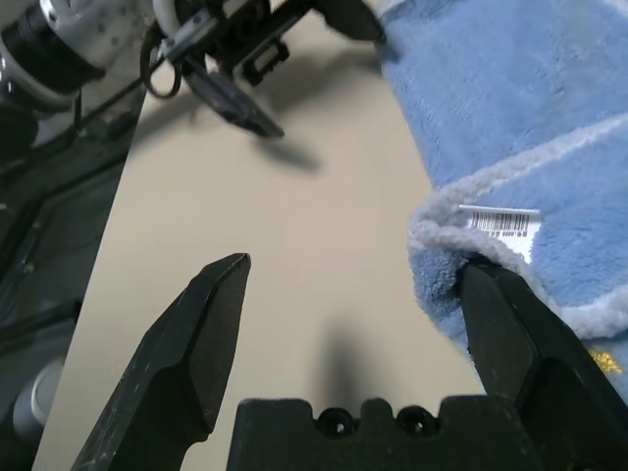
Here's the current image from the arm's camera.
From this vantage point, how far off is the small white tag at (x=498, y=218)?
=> 13.9 cm
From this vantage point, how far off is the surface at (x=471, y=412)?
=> 6.0 cm
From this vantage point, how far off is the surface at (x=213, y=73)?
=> 20.8 cm
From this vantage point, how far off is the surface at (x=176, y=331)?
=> 8.0 cm
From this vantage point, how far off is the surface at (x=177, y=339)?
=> 7.8 cm
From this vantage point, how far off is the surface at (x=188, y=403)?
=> 7.9 cm
